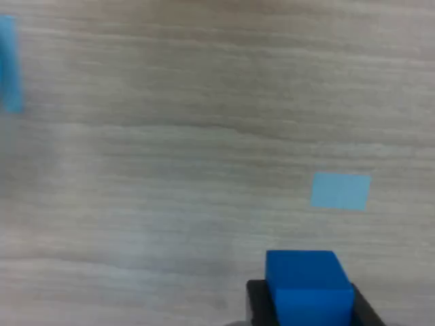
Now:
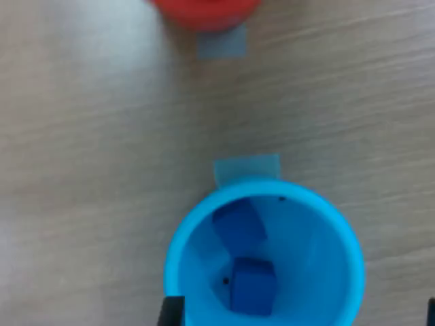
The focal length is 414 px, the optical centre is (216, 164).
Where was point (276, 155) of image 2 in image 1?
out of view
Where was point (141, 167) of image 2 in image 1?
out of view
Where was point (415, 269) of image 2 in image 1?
[145, 149]
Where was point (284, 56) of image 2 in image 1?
out of view
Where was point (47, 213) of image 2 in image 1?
out of view
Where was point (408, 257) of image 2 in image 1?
[137, 130]
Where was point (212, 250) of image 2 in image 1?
out of view
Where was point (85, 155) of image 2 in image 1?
out of view
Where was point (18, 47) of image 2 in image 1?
out of view
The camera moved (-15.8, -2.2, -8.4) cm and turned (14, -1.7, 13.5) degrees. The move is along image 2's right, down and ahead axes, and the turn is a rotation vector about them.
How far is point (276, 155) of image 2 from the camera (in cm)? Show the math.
Same point in image 1: out of view, so can't triangulate
Depth ≈ 27.5 cm
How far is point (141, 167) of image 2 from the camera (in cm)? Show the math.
Same point in image 1: out of view, so can't triangulate
Depth ≈ 27.8 cm
